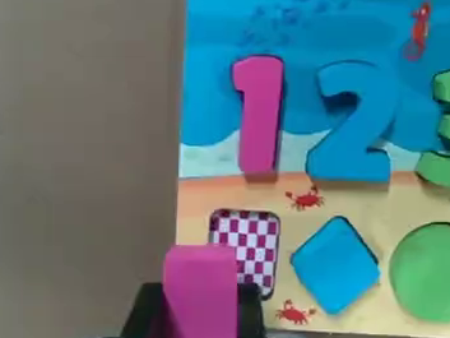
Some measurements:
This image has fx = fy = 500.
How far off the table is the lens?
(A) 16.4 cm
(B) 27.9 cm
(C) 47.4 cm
A

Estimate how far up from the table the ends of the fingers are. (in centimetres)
2.2 cm

